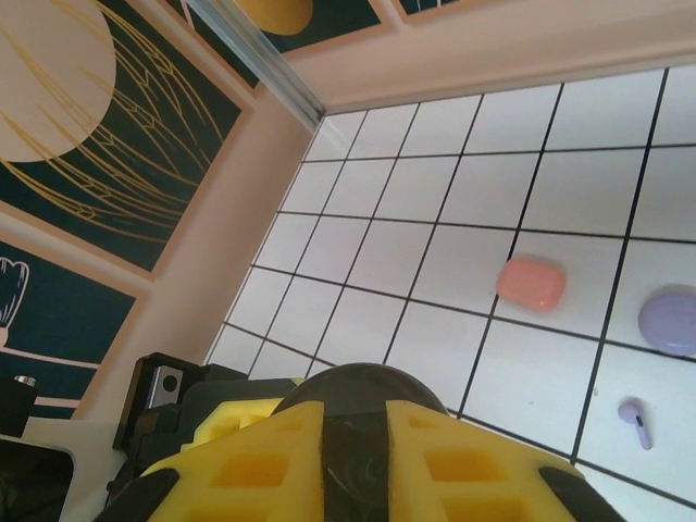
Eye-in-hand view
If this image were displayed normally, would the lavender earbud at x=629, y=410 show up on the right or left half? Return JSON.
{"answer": "right"}
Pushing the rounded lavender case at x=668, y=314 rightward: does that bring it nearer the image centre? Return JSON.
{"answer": "no"}
